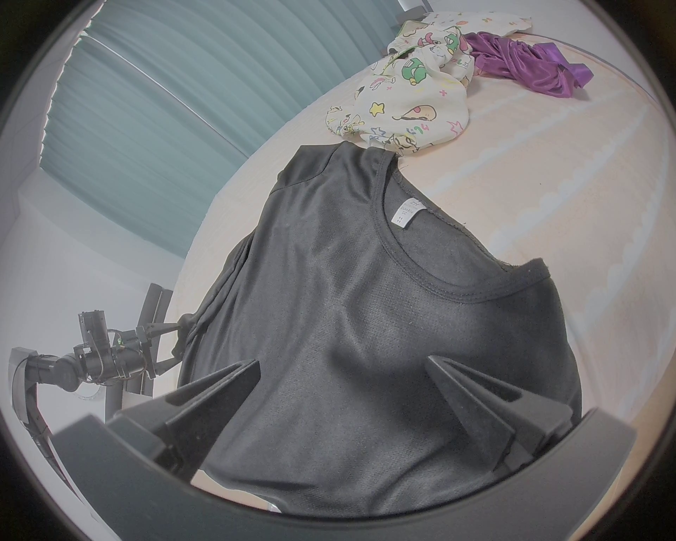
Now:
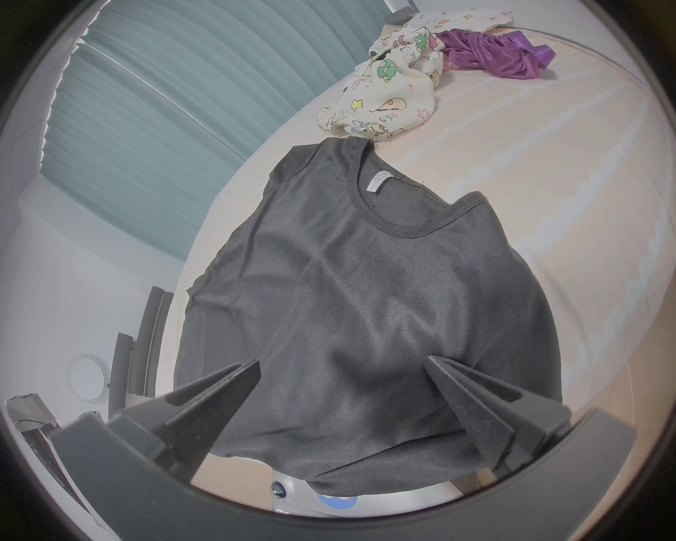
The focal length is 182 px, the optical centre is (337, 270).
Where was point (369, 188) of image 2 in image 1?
[395, 220]
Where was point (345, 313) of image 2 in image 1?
[369, 383]
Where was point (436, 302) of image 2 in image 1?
hidden
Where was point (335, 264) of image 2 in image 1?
[357, 322]
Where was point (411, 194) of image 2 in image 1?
[450, 236]
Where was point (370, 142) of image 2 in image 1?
[395, 156]
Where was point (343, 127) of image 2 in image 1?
[359, 133]
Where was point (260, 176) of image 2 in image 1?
[264, 180]
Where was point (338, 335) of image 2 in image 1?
[361, 406]
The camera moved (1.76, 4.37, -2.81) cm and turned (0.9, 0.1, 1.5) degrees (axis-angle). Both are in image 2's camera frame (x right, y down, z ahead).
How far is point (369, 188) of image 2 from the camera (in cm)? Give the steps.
Same point in image 1: (395, 220)
Lens distortion: small
Corrected for the turn = (395, 220) rotated by (-0.9, -0.1, -1.5) degrees = (393, 222)
Shift in y = 222 − 188 = 34 px
Pixels from centre = 222 − 270 = -48 px
Depth = (focal length × move down − pixels from centre × move ahead) ÷ shift = (182 × 4.37 − (-48) × (-2.81)) ÷ 34 = (795.34 − 134.88) ÷ 34 = 660.46 ÷ 34 = 19.4 cm
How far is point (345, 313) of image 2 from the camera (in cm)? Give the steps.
Same point in image 1: (369, 383)
Lens distortion: too large to triangulate
Estimated depth ≈ 13.6 cm
